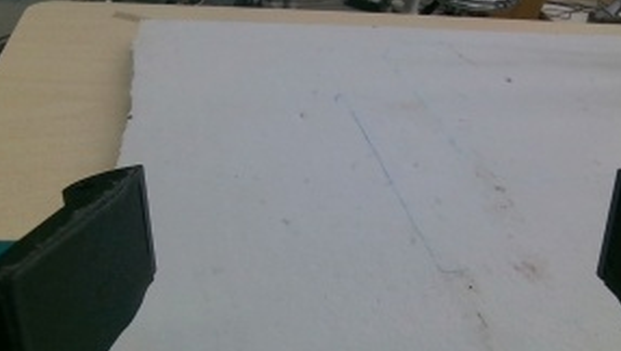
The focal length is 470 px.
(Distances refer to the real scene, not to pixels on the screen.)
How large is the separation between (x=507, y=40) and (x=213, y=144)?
0.336m

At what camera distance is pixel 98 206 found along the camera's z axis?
74mm

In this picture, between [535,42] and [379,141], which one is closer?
[379,141]

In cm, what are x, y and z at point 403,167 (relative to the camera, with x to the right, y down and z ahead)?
(5.4, -0.4, 26.8)

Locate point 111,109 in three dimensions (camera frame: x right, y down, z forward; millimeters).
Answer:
(-129, -43, 310)

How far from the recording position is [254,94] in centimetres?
31.1

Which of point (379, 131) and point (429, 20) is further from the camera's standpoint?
point (429, 20)

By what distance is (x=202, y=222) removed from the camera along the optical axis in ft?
0.712

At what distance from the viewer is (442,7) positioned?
1.235m

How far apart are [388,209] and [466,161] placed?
7.4cm

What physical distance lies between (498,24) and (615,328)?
1.273 ft

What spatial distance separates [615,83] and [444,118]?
0.683 ft

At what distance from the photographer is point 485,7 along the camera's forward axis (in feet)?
3.904

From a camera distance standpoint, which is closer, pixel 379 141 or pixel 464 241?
pixel 464 241

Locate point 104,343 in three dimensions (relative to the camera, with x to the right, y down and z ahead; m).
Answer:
(-0.032, 0.026, 0.074)

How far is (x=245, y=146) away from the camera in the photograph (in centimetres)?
26.5

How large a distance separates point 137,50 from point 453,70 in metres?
0.245

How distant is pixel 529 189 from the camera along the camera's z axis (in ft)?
0.876

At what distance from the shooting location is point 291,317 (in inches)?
7.22

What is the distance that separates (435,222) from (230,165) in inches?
4.35

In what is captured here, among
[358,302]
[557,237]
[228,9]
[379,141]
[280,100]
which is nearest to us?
[358,302]

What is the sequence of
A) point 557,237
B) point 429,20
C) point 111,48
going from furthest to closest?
point 429,20 → point 111,48 → point 557,237

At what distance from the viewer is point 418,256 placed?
0.708 ft
